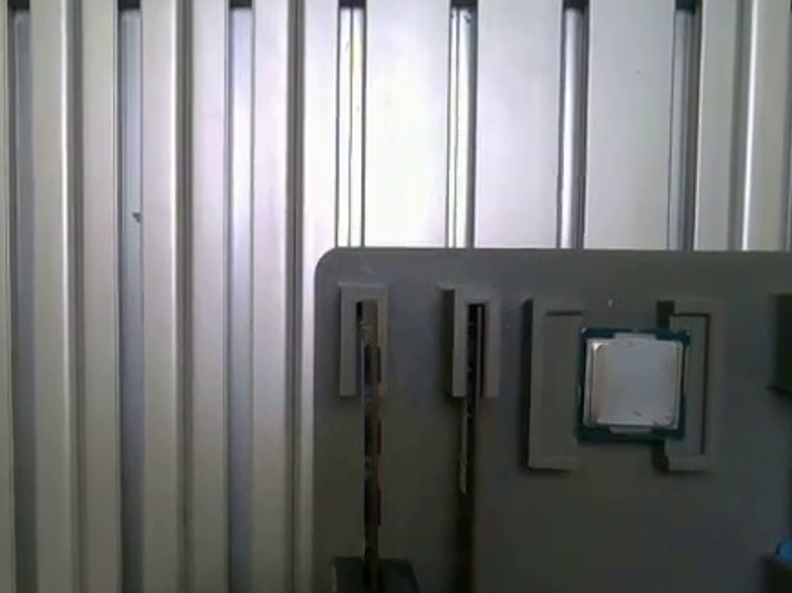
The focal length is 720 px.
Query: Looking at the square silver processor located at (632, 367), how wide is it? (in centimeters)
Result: ~3.3 centimeters
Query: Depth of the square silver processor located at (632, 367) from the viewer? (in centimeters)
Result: ~23.9 centimeters
